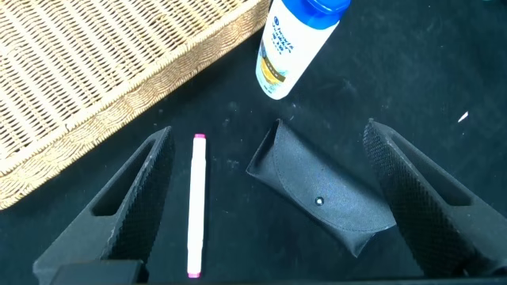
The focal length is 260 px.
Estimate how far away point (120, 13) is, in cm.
31.2
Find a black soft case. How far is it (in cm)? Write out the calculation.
Position in the image: (322, 190)
Edge pixels: (261, 143), (376, 233)
Apparent size = sqrt((376 - 261)**2 + (233 - 143)**2) = 146 px
Real size ~ 15.7 cm
Depth = focal length * real size / apparent size = 260 * 15.7 / 146 = 28.0 cm
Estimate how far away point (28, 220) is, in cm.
26.6
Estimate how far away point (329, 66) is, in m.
0.339
